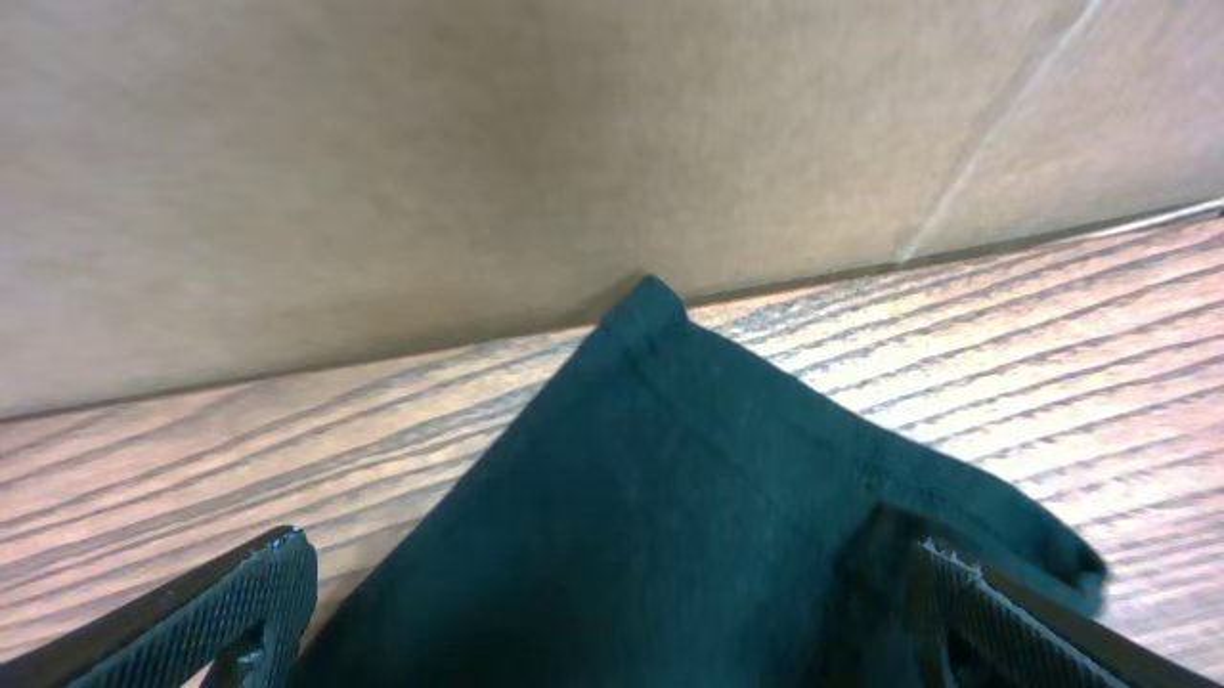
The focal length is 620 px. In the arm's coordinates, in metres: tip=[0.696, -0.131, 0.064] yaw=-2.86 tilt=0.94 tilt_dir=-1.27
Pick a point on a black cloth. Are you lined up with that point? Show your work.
Black cloth: at (670, 536)
Where the gripper would land if lowered straight down: (613, 602)
Gap right in the picture ≈ 0.014 m
Gap up in the picture ≈ 0.016 m
Picture right, in the arm's axes = (cos(yaw), sin(yaw)) = (cos(-2.86), sin(-2.86)) = (-0.961, -0.278)
Picture up, in the arm's axes = (-sin(yaw), cos(yaw)) = (0.278, -0.961)
Move = gap right · picture right + gap up · picture up = 0.014 · (-0.961, -0.278) + 0.016 · (0.278, -0.961) = (-0.009, -0.019) m
Target = tip + move = (0.696, -0.131) + (-0.009, -0.019) = (0.687, -0.150) m
Distance to move = √((-0.009)² + (-0.019)²) = 0.021 m
Lined up (within 0.02 m)? 0.021 ≥ 0.02, so no
